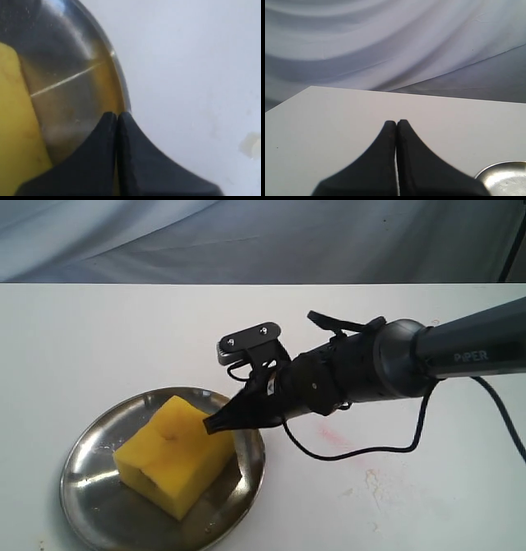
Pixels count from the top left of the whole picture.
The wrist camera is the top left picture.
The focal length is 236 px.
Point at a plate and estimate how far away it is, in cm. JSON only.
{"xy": [71, 66], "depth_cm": 16.4}
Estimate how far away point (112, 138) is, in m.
0.090
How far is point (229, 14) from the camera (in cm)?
16.7
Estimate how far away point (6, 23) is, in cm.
17.6
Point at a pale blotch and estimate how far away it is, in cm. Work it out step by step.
Position in the image: (254, 144)
Opposite edges: (253, 132), (253, 159)
Apparent size = 159 - 132 = 27 px
Actual size: about 1.6 cm
Depth = focal length * actual size / apparent size = 236 * 1.6 / 27 = 14.0 cm
